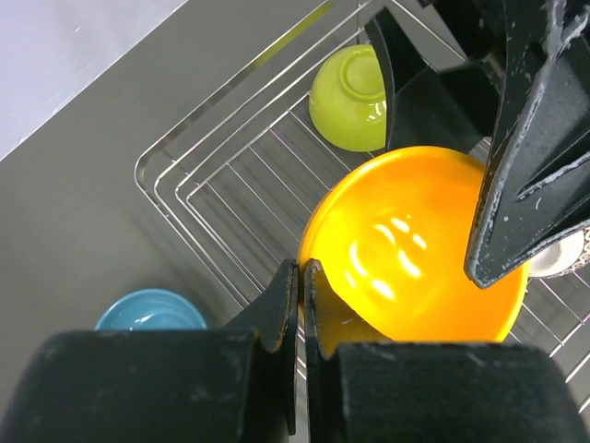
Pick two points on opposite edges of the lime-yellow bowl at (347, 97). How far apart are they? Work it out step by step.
True size ≈ 9.8 cm
Edge pixels: (347, 48), (347, 149)
Size in the image = 149 - 48 = 101 px
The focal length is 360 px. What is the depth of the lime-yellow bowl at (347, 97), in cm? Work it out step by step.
Depth = focal length × true size / size in the image = 360 × 9.8 / 101 = 34.9 cm
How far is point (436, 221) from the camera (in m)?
0.179
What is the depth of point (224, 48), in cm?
43.6
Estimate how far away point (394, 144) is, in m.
0.217
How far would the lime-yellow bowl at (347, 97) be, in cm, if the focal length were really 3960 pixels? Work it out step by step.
Depth = focal length × true size / size in the image = 3960 × 9.8 / 101 = 384.2 cm
